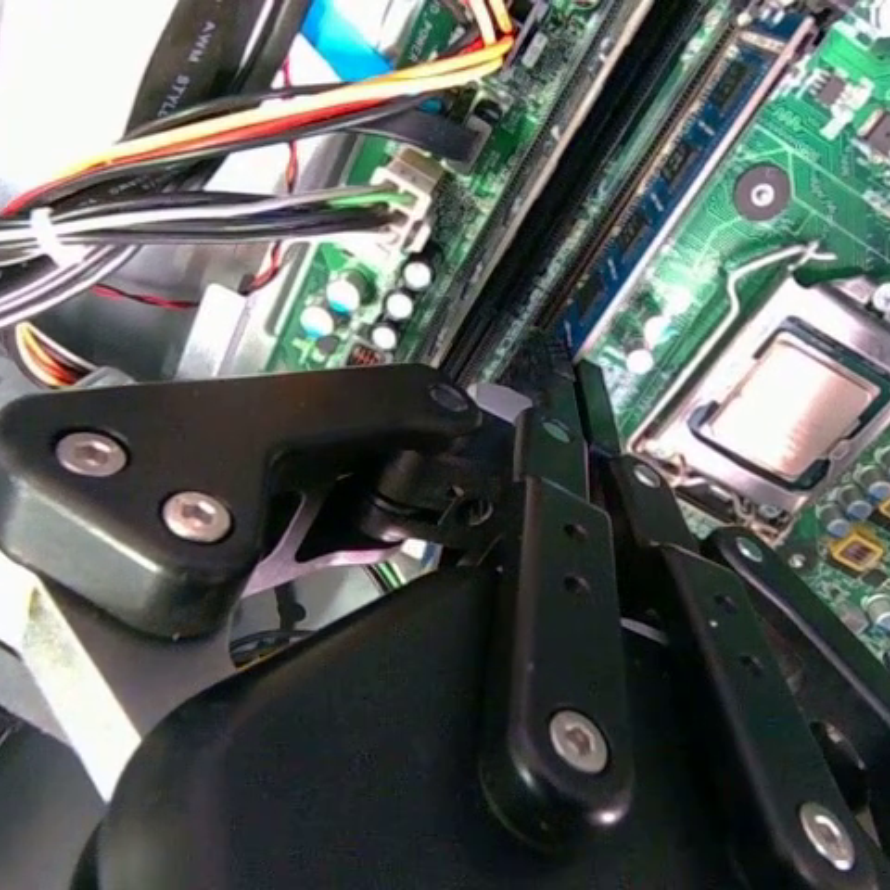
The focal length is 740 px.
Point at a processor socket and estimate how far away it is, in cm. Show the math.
Pixel: (816, 375)
Edge pixels: (706, 480), (872, 315)
Apparent size = sqrt((872 - 706)^2 + (480 - 315)^2) = 234 px
Real size ≈ 5.6 cm
Distance from the camera = focal length * real size / apparent size = 740 * 5.6 / 234 = 17.7 cm
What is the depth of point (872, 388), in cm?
17.5
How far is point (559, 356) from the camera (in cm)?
16.2
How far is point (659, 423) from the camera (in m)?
0.187
